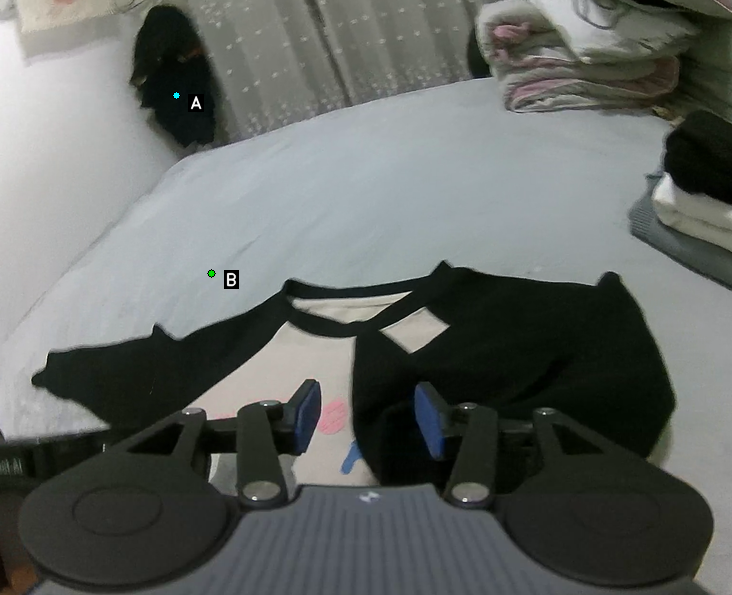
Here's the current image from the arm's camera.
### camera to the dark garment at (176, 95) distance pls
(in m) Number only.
1.776

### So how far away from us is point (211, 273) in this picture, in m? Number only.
0.465

